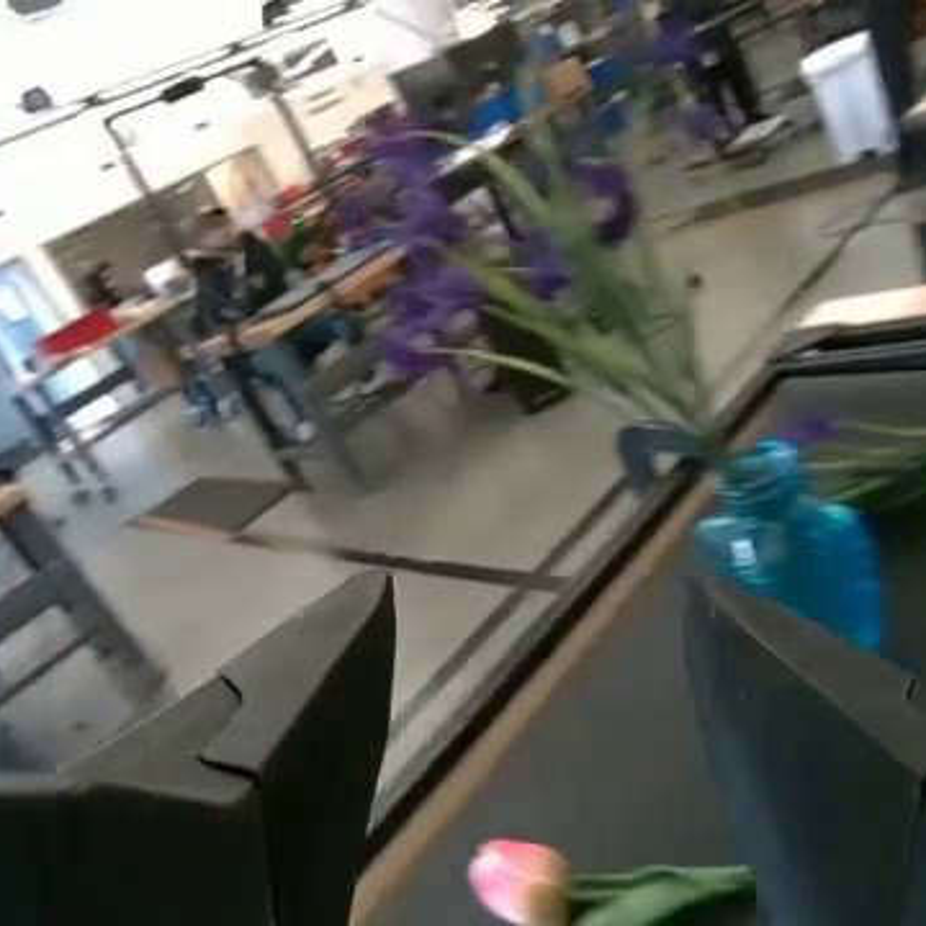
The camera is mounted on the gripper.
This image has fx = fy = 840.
Tell me how far the end effector's fingertips are from the blue vase seen at [785, 541].
(A) 8 cm
(B) 17 cm
(C) 4 cm
(D) 36 cm
=> D
Would the hand remain short of the tulip seen at [515, 870] following a 9 cm forward move along its axis?
(A) No
(B) Yes
=> B
Homework: given the wrist camera view, must the robot's hand move up or down to point directly at the tulip seen at [515, 870]?
(A) down
(B) up
=> A
